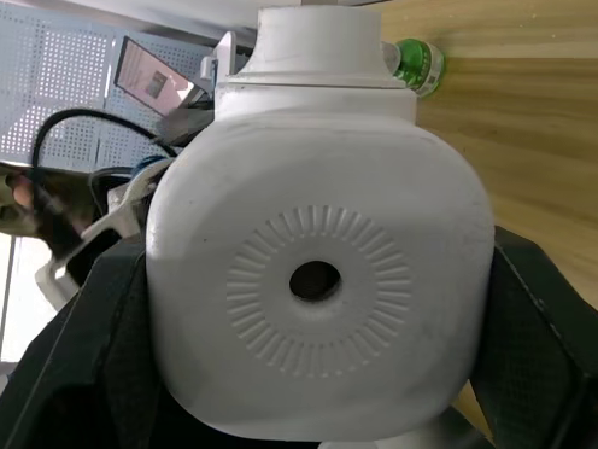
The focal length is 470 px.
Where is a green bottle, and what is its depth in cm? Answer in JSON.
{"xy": [416, 62], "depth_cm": 38.9}
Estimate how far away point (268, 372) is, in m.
0.078
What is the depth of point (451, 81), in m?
0.403
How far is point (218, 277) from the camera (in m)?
0.074
